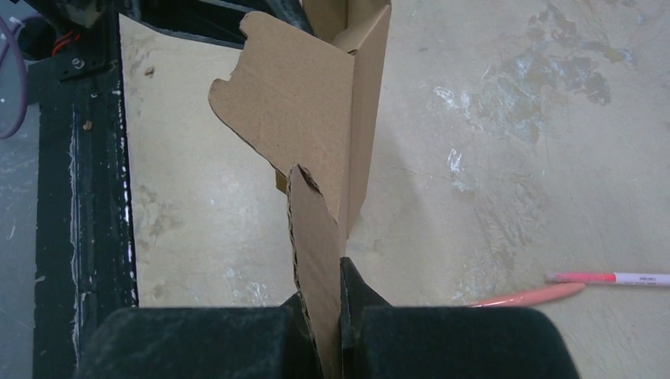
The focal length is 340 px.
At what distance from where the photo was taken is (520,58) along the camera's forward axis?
0.368m

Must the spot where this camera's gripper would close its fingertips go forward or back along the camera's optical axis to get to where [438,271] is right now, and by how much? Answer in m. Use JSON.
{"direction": "forward", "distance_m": 0.173}

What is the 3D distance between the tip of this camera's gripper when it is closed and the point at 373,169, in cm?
21.9

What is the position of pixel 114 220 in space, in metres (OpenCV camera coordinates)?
(-0.257, 0.030, 0.384)

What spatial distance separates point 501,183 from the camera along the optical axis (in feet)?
1.097

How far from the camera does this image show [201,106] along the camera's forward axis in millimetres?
413

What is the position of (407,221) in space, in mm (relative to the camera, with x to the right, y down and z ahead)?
(65, 27, 338)

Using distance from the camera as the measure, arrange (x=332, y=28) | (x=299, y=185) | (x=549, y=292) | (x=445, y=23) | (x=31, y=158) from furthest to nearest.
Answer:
(x=31, y=158) > (x=445, y=23) > (x=549, y=292) > (x=332, y=28) > (x=299, y=185)

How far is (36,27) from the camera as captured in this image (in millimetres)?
473

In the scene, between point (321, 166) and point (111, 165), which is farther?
point (111, 165)

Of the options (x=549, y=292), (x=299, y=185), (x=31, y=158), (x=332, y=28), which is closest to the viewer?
(x=299, y=185)

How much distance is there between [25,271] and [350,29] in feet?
1.463

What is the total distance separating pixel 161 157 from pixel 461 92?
0.349 metres

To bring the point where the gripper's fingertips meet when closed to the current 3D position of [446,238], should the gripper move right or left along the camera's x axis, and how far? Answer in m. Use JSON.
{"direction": "right", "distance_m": 0.102}

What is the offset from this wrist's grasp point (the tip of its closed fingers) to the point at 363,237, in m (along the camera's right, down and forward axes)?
(0.023, 0.016, 0.192)

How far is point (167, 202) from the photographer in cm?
38.4

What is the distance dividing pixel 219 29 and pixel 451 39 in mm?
308

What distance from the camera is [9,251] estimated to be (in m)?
0.388

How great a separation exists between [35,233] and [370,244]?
38.3cm

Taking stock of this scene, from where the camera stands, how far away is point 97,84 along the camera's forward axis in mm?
444

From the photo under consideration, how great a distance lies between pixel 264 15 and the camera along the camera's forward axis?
0.403 ft

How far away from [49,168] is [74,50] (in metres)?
0.167

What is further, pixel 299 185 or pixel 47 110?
pixel 47 110

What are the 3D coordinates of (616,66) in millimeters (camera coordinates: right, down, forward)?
(284, -132, 350)

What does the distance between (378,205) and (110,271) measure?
29.6 centimetres

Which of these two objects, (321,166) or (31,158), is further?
(31,158)

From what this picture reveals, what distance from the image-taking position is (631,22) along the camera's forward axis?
36.1 cm
